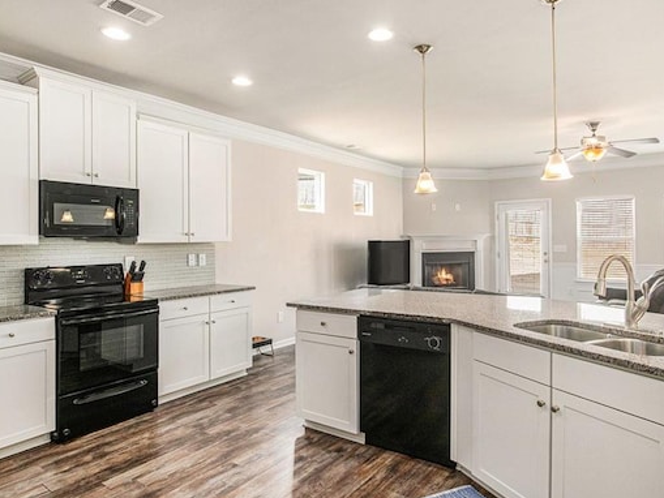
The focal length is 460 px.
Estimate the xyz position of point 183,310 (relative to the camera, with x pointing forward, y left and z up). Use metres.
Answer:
(3.88, 1.25, -0.52)

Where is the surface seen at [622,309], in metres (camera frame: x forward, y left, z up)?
(2.80, -1.75, -0.37)

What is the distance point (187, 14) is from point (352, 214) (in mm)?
4621

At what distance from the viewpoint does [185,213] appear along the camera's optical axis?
423 centimetres

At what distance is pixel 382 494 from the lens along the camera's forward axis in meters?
2.43

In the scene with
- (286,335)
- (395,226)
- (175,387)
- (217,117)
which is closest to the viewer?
(175,387)

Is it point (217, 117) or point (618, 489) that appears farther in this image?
point (217, 117)

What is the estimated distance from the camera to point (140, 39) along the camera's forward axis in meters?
3.02

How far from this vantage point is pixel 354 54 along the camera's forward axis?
3.25 m

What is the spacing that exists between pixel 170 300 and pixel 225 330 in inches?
26.5

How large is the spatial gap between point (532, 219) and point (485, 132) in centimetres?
315

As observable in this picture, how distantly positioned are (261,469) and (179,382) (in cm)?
145

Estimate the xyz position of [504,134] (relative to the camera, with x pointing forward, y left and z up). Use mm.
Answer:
(5755, -2123, 1406)

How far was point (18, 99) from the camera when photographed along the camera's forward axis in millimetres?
3067

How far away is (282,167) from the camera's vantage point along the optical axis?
575 cm

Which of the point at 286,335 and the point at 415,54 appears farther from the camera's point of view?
the point at 286,335

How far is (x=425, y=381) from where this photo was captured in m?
2.69

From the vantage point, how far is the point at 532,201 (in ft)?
26.5

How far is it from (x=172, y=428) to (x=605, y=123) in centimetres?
525

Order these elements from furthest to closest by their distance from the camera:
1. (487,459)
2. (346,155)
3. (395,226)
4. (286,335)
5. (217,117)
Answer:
(395,226)
(346,155)
(286,335)
(217,117)
(487,459)

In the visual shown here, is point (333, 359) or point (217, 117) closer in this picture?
point (333, 359)

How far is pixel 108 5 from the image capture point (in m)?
2.58

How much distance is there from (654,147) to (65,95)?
23.4 feet
